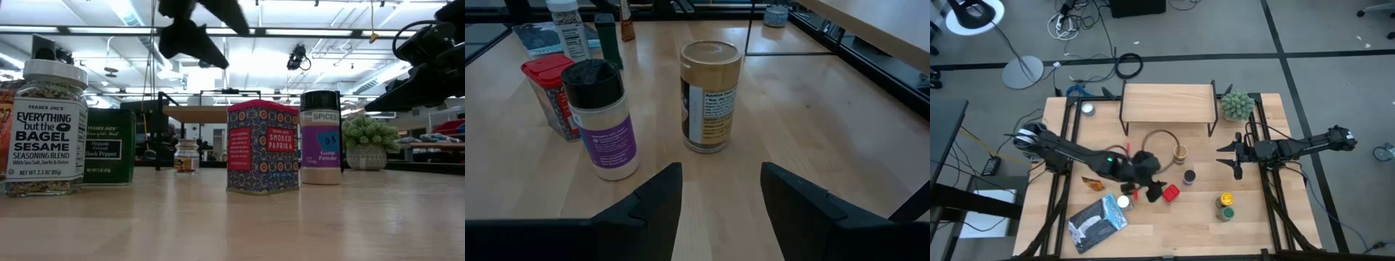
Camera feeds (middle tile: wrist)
Judging by the image, how wide do you think the garlic powder jar @ [601, 118] is?
Answer:
4.4 cm
Find the true width of the tan-lidded jar @ [710, 95].
Answer:
5.5 cm
depth of the tan-lidded jar @ [710, 95]
Answer:
22.4 cm
How far does the garlic powder jar @ [601, 118] extend at its longest?
Answer:
11.5 cm
Please, the length of the tan-lidded jar @ [710, 95]?
Answer:
12.1 cm
